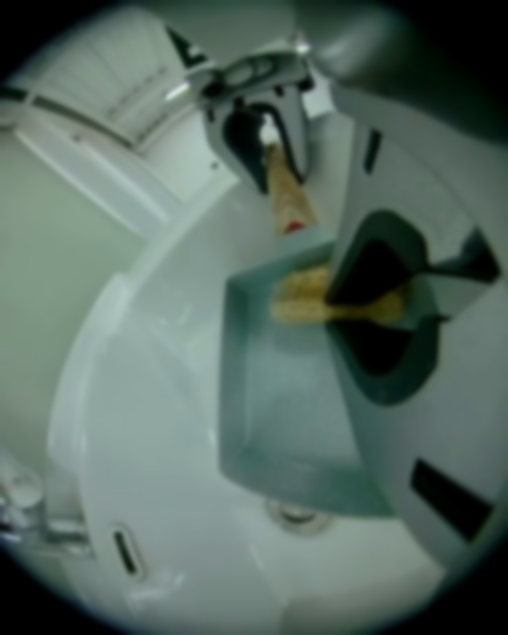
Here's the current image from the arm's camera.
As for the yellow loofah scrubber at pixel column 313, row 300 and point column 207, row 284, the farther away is point column 207, row 284.
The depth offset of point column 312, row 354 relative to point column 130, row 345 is -4 cm.
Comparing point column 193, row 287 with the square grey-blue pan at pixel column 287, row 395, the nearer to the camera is the square grey-blue pan at pixel column 287, row 395.
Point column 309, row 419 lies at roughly 11 cm from the camera.
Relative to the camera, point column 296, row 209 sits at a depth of 11 cm.
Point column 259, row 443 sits 12 cm from the camera.
